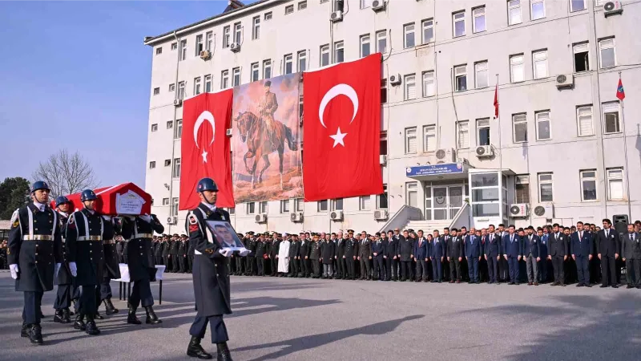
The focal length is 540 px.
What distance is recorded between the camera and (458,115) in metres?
28.0

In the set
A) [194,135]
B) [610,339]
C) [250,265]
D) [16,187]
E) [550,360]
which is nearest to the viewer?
[550,360]

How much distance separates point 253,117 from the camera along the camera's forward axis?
34656mm

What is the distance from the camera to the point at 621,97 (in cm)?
2286

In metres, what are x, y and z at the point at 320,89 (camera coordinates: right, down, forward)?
(0.02, -5.37, 31.70)

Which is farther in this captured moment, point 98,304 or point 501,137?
point 501,137

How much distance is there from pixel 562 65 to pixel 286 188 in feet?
53.4

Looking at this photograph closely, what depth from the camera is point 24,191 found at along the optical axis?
6731 centimetres

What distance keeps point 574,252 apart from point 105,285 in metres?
13.7

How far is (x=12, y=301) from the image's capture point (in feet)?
39.8

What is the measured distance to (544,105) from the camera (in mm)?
25797

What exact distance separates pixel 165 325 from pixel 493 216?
64.4 ft

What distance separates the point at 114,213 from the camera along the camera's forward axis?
35.7 ft

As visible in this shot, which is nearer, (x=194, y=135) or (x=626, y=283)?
(x=626, y=283)

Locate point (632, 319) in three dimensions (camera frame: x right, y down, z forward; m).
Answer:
(5.08, 2.26, 8.74)

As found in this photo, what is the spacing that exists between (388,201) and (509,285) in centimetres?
1287

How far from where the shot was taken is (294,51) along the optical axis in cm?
3478

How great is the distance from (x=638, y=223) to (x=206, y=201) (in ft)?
47.8

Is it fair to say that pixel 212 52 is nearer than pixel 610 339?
No

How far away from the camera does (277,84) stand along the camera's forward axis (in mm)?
34188

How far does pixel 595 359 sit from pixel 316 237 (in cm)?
1756

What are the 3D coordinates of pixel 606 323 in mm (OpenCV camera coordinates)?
(4456, 2225, 8352)

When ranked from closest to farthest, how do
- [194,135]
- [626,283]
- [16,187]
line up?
[626,283] → [194,135] → [16,187]
